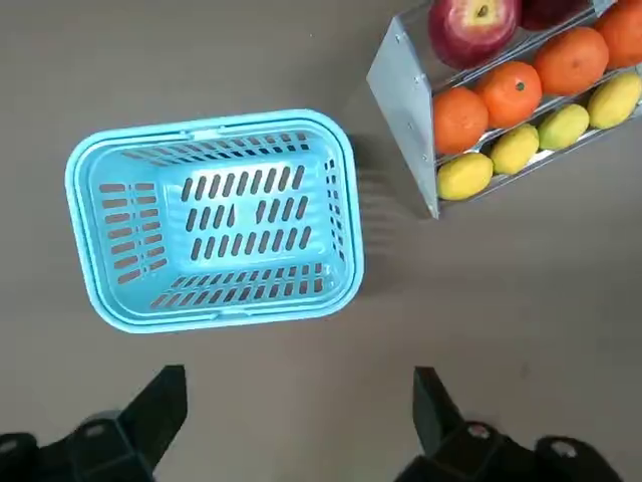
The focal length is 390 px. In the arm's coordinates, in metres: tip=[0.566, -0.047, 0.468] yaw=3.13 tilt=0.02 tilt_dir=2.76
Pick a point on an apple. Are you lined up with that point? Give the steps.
Apple: pixel (468, 30)
Where the gripper would land: (317, 239)
Gap right in the image ≈ 0.133 m
Gap up in the image ≈ 0.208 m
Image right, in the arm's axes = (cos(yaw), sin(yaw)) = (cos(3.13), sin(3.13)) = (-1.000, 0.012)
Image up, in the arm's axes = (-sin(yaw), cos(yaw)) = (-0.012, -1.000)
Move = gap right × image right + gap up × image up = 0.133 × (-1.000, 0.012) + 0.208 × (-0.012, -1.000) = (-0.135, -0.206) m
New position = tip + move = (0.566, -0.047) + (-0.135, -0.206) = (0.431, -0.253) m
Length of the move = √((-0.135)² + (-0.206)²) = 0.246 m
Lined up (within 0.02 m)? 0.246 ≥ 0.02, so no
